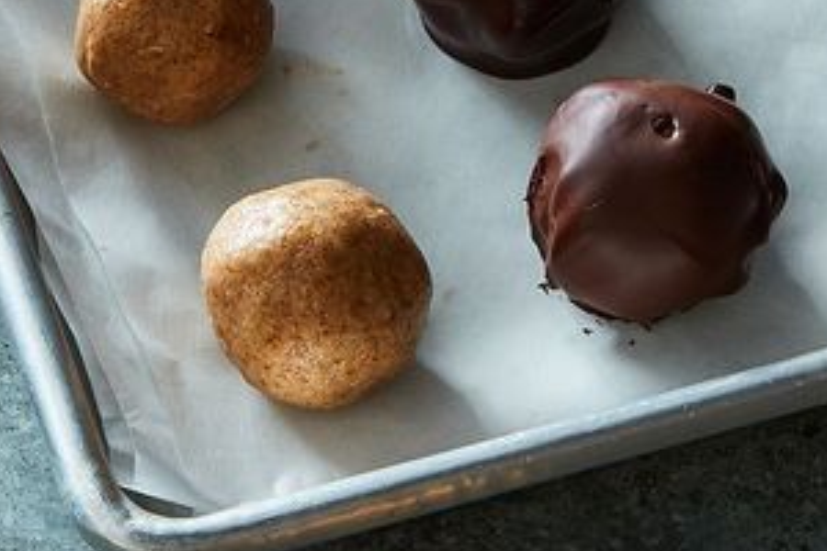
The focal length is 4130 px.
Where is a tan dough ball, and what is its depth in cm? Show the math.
Location: (315, 293)
Edges: (232, 208), (398, 373)
Size in pixels = sqrt((398 - 232)^2 + (373 - 208)^2) = 234 px
Actual size ≈ 4.7 cm
Distance = focal length * actual size / size in pixels = 4130 * 4.7 / 234 = 83.0 cm
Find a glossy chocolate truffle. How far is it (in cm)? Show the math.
Location: (651, 196)
Edges: (541, 252), (762, 144)
Size in pixels = sqrt((762 - 541)^2 + (252 - 144)^2) = 246 px
Actual size ≈ 5.0 cm
Distance = focal length * actual size / size in pixels = 4130 * 5.0 / 246 = 83.9 cm
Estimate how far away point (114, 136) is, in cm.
88.8
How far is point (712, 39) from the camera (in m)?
0.906
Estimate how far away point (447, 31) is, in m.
0.901
